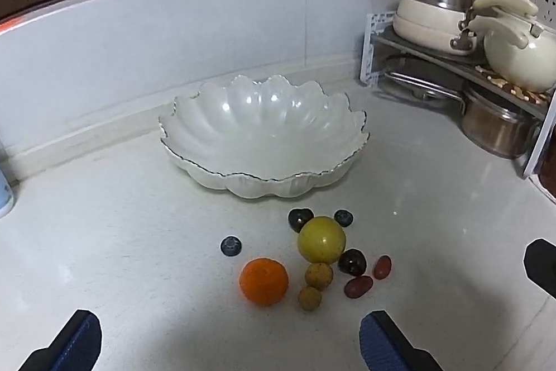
To make the green-yellow round fruit at (322, 238)'s bounding box enclose the blueberry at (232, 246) as well, do you extend it on the right or left side?
A: left
B: right
Answer:
A
If the green-yellow round fruit at (322, 238) were pushed sideways until it fit snugly against the blueberry, which way would it travel in the photo, left or right?
A: right
B: left
Answer:
B
